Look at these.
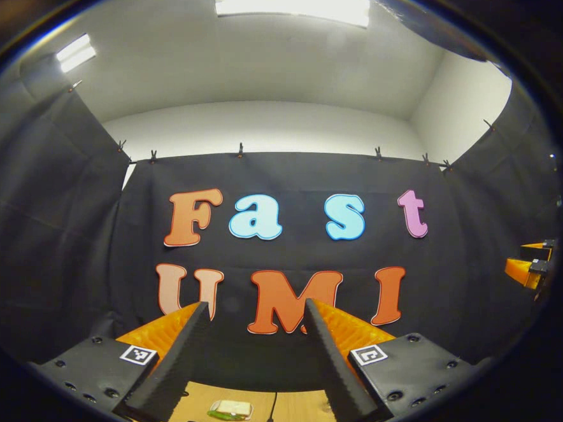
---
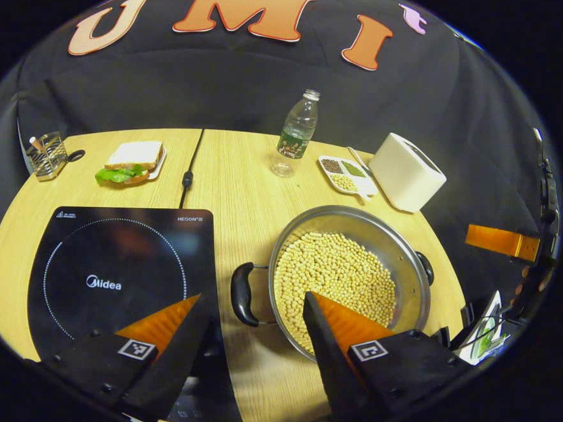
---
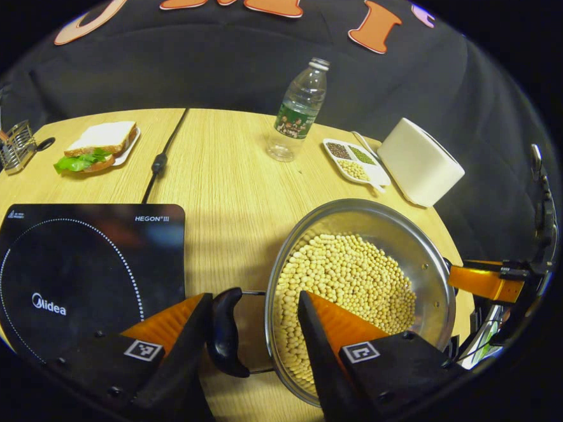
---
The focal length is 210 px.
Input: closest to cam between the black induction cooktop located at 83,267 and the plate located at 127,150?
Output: the black induction cooktop
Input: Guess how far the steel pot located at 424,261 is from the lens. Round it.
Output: 24 centimeters
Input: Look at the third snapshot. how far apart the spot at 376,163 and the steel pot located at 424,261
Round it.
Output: 32 centimeters
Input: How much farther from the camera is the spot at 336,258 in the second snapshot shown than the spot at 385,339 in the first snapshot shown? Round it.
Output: 25 centimeters
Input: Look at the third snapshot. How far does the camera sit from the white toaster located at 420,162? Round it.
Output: 38 centimeters
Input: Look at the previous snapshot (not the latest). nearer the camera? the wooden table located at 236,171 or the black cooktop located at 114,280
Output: the black cooktop
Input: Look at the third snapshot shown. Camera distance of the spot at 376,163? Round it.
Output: 47 centimeters
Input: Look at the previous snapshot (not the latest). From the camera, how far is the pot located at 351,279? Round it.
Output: 30 centimeters
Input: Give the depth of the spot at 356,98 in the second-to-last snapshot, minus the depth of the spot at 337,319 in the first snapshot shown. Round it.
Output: 41 centimeters
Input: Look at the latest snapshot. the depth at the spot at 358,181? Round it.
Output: 38 centimeters
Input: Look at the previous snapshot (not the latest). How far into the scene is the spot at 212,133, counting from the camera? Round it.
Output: 53 centimeters
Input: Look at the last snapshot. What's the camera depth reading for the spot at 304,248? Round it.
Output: 23 centimeters
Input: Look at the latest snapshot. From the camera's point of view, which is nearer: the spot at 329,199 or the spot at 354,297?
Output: the spot at 354,297
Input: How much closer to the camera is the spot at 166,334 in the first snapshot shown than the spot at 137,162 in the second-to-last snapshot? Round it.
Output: 22 centimeters
